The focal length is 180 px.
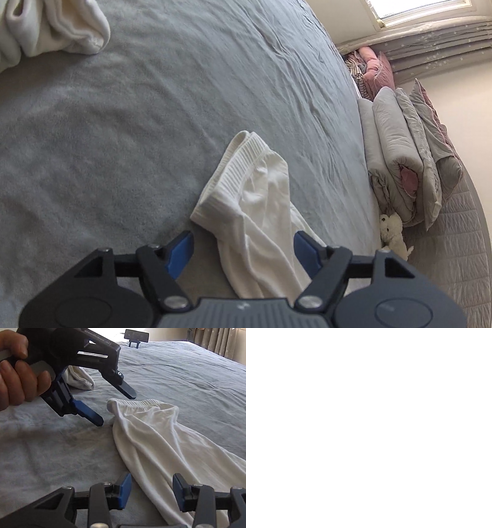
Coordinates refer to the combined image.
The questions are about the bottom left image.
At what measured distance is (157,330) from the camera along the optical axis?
2.144 meters

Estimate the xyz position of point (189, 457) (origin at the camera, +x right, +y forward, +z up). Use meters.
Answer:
(0.079, 0.202, -0.036)

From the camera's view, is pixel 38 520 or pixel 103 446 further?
pixel 103 446

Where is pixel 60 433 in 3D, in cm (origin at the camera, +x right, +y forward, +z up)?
(-10.0, 27.5, -0.7)

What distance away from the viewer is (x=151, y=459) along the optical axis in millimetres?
206

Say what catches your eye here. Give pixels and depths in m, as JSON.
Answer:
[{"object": "grey bed", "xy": [234, 398], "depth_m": 0.470}, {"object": "white trousers", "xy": [150, 441], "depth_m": 0.236}]

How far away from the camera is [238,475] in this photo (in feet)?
0.574

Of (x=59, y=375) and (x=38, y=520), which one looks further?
(x=59, y=375)

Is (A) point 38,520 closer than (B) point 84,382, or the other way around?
(A) point 38,520

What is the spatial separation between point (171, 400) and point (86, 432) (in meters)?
0.225

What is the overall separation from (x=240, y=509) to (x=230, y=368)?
1.153 metres

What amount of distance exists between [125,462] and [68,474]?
2.84 inches

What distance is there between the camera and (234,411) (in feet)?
1.272

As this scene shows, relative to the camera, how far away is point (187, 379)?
1.862ft

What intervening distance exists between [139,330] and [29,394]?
219.1 centimetres

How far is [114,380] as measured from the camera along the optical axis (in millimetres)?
218

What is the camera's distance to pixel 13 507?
15.1 centimetres

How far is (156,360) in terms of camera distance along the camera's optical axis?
31.11 inches
